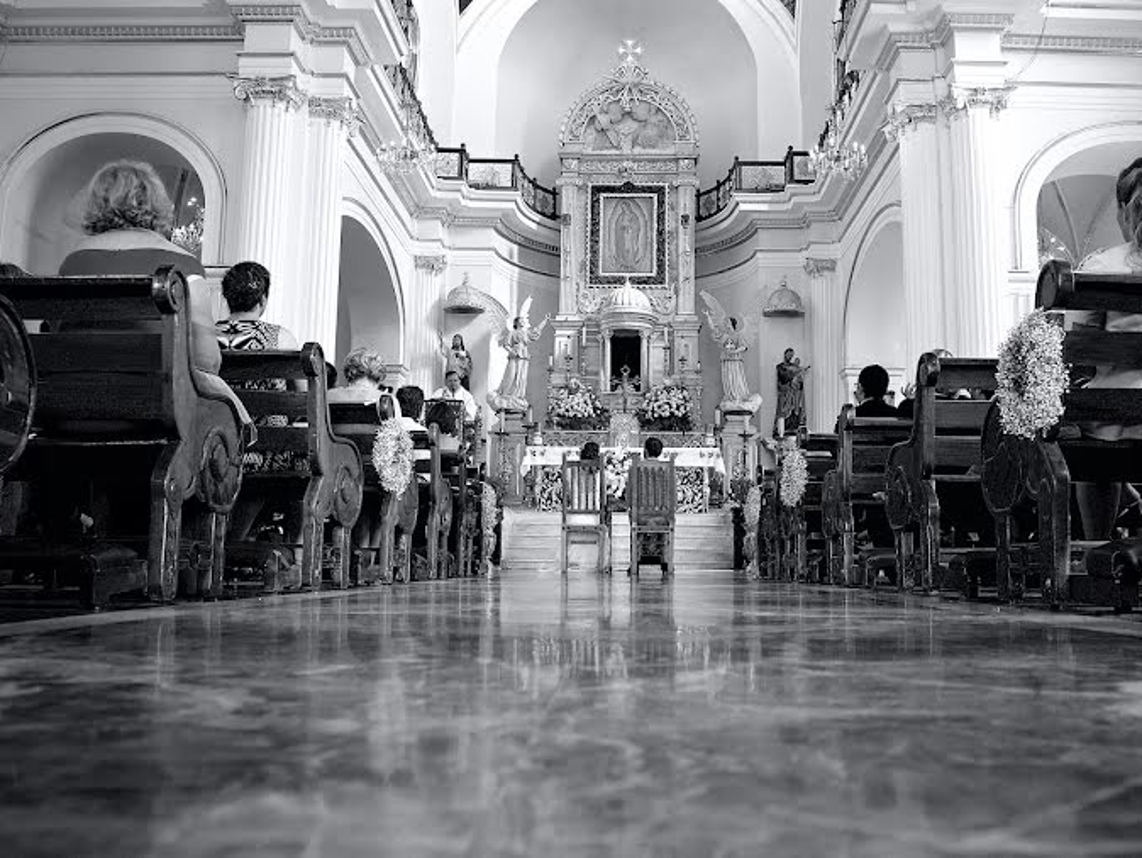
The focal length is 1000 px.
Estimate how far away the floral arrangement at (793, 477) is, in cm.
610.5
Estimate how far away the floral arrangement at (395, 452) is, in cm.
468.4
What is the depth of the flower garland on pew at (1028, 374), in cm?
276.0
